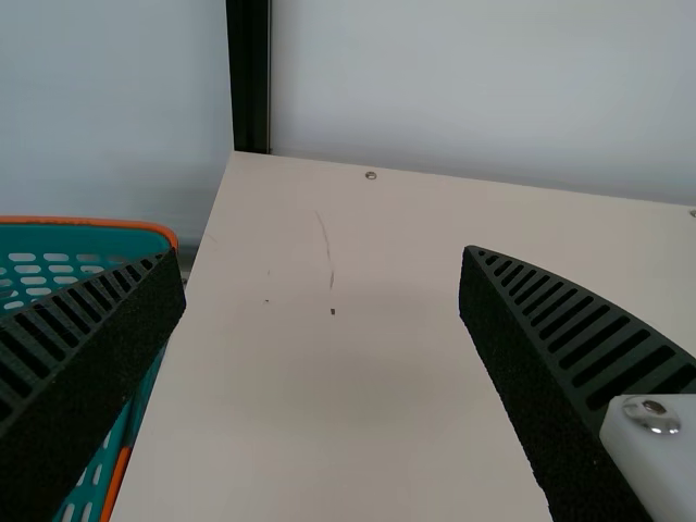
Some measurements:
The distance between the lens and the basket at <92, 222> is 18.4 in.
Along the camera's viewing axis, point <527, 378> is 3.3 in out.
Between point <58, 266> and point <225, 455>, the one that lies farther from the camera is point <58, 266>.
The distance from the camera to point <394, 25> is 17.9 in.
